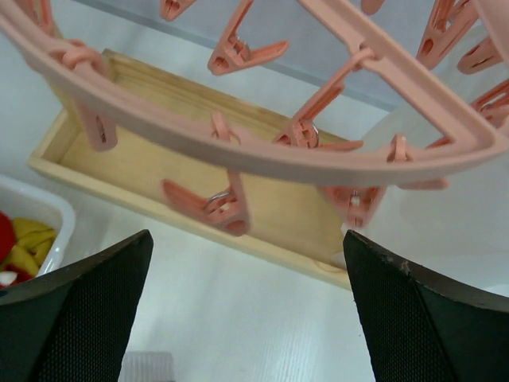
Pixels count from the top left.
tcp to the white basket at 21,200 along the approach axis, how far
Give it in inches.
6.8 in
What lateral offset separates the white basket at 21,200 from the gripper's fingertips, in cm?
29.9 cm to the left
